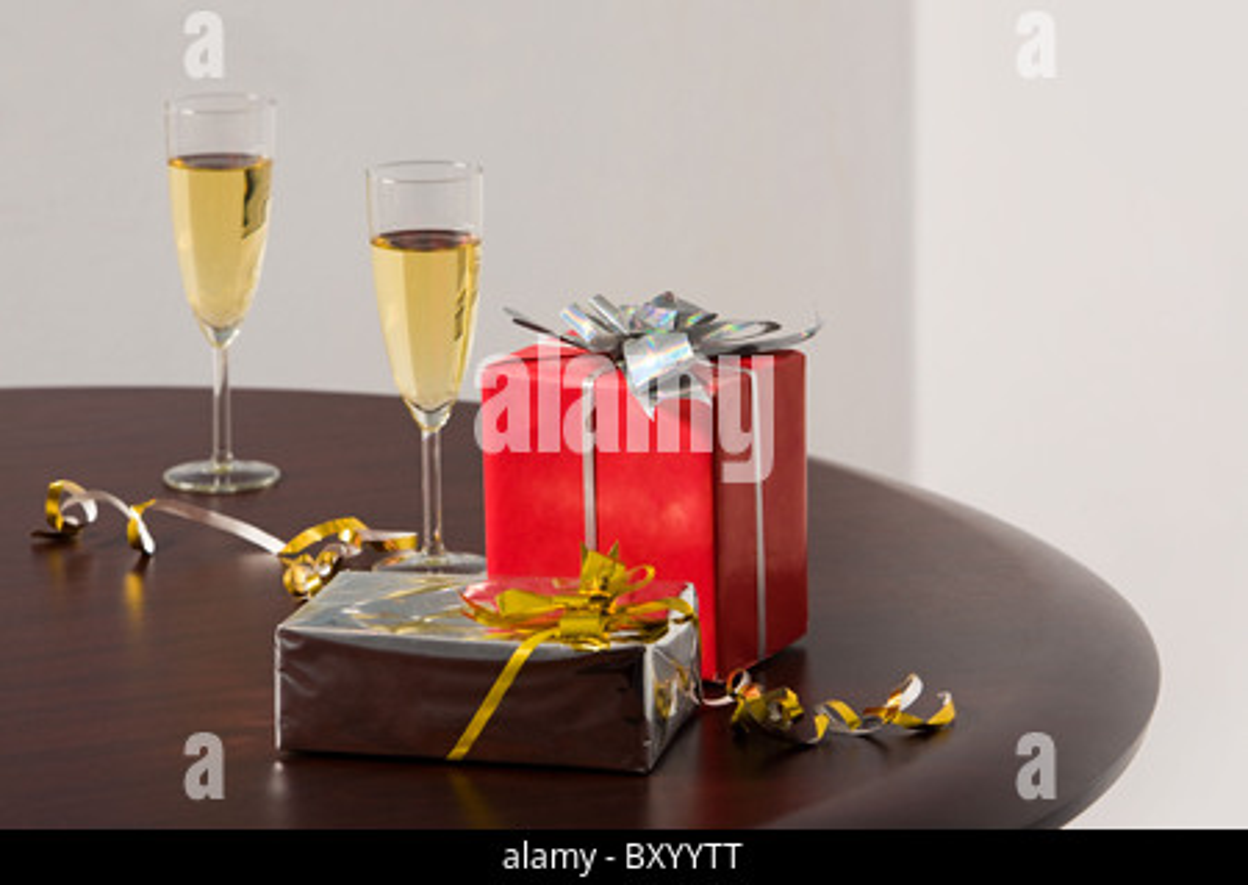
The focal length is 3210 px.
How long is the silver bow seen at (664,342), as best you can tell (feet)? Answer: approx. 0.5 ft
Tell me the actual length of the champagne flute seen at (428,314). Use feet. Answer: approx. 0.6 ft
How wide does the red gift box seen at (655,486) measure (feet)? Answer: approx. 0.3 ft
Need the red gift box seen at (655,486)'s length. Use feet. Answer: approx. 0.5 ft
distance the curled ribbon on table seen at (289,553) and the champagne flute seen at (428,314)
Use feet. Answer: approx. 0.5 ft
